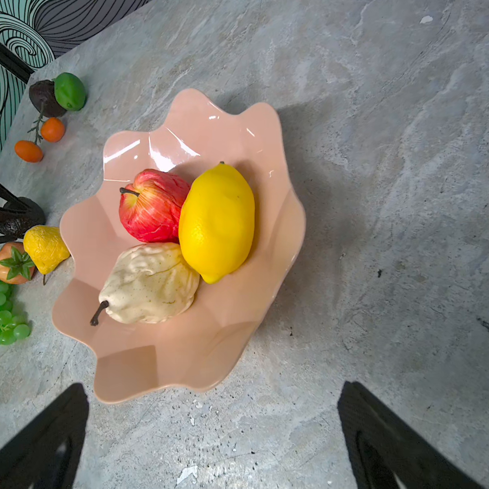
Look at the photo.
To grab the apple, should the gripper move toward the right or left side of the image?
Answer:
left
If you were moving the apple instead, would you move it left or right, as the camera sees it, to put it dead centre?
Answer:
right
